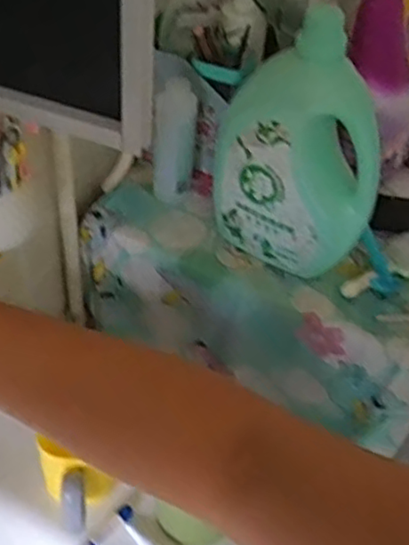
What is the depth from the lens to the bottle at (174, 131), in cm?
98.3
